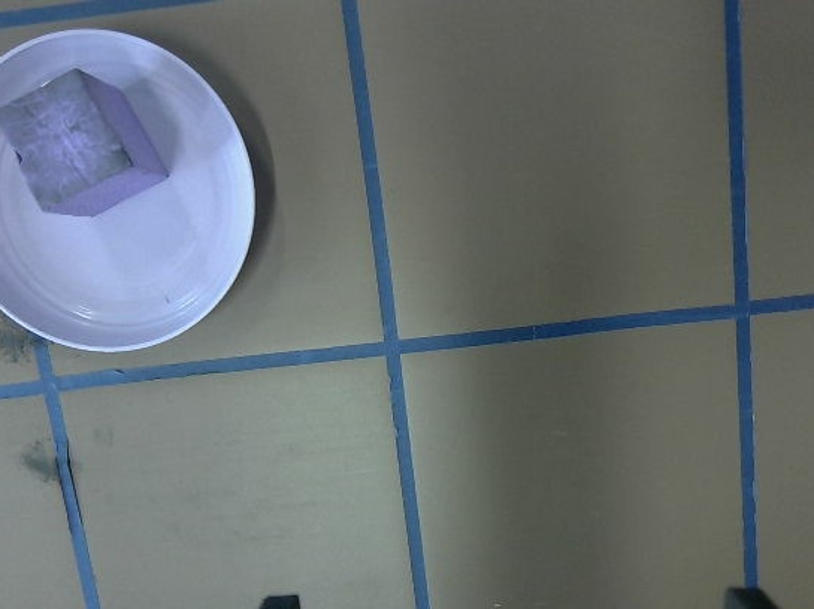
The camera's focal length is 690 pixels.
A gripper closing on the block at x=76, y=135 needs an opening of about 3.0 inches.
